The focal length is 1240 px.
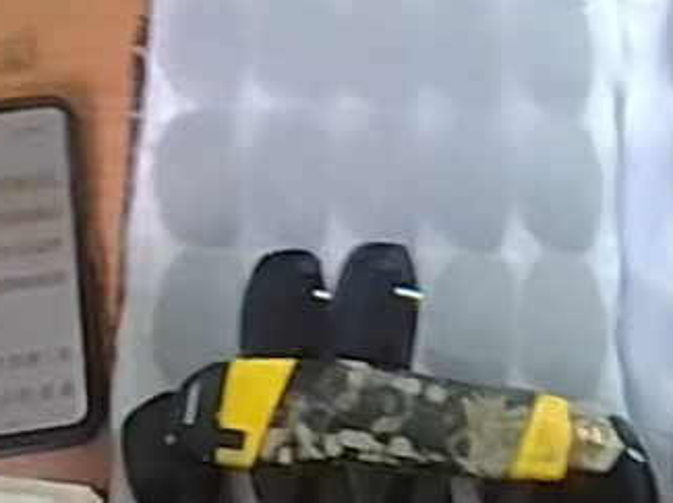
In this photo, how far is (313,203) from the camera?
0.487m

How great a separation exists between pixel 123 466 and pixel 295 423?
0.074 m

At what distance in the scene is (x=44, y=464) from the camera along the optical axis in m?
0.556

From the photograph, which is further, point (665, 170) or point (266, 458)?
point (665, 170)

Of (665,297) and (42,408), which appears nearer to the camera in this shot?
(665,297)

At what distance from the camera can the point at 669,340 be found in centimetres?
48.0

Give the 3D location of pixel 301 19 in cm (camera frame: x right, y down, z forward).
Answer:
(-1.4, -9.4, 49.9)

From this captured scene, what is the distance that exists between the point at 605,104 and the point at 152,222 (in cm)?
18.9

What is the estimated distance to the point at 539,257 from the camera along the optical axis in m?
0.481

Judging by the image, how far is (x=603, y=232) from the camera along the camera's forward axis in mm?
488

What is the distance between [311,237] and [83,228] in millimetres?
145

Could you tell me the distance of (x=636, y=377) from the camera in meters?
0.484

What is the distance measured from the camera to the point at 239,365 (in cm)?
45.7

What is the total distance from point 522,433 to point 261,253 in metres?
0.121

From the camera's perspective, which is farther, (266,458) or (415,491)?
(415,491)

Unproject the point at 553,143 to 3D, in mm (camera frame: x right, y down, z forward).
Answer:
(87, -43, 491)

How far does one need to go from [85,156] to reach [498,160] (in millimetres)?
209

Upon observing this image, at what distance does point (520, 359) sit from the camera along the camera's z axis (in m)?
0.474

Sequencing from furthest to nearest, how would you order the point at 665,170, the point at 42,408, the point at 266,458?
the point at 42,408 → the point at 665,170 → the point at 266,458

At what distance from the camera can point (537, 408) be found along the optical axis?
44.8 centimetres

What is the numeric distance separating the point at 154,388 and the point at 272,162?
98mm

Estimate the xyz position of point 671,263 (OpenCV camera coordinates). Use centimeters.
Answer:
(13.2, 0.5, 48.5)

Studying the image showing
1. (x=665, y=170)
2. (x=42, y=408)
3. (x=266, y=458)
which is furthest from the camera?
(x=42, y=408)
